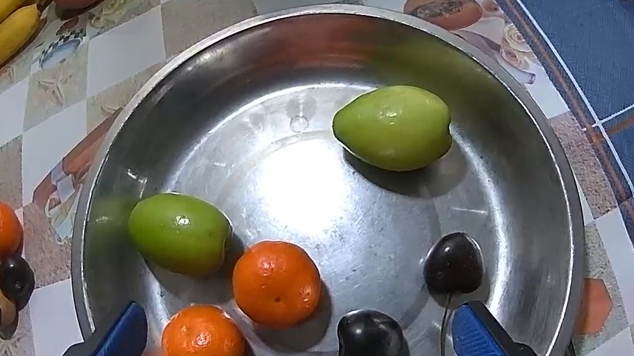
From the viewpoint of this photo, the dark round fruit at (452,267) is 14.8 centimetres away.
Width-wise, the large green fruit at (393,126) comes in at 5.2 centimetres.
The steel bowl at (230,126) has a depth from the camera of 20.7 centimetres.
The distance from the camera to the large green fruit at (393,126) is 15.8 centimetres.
